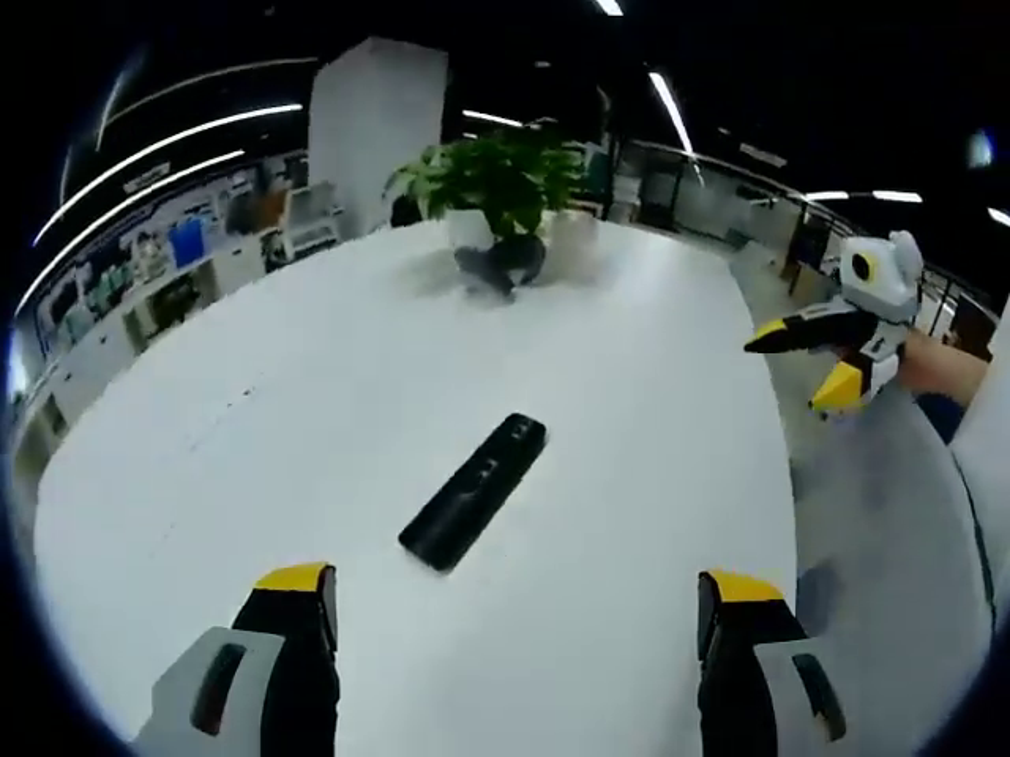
Input: Is the plant supposed to come closer to the camera or go farther from the camera to get to the long black remote control?
Output: closer
Input: Considering only width, is the long black remote control narrow enough to pass between fingers opened to 4 inches?
Output: Yes
Input: Vertical direction only, in the image: which way is the long black remote control from the plant, up or down?
Output: down
